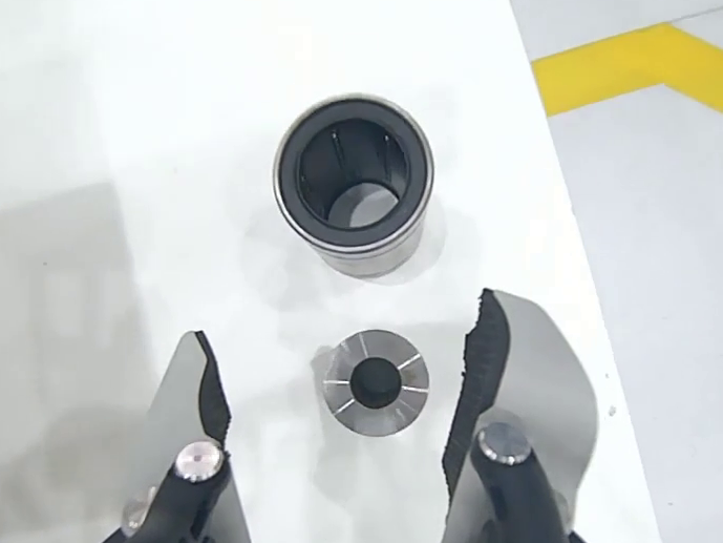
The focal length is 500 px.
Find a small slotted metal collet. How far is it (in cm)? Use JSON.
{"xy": [373, 382], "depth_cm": 17.5}
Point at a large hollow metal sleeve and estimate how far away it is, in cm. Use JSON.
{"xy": [355, 184], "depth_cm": 21.3}
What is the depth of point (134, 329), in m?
0.235
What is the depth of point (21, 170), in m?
0.241
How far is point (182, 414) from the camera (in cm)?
9.9
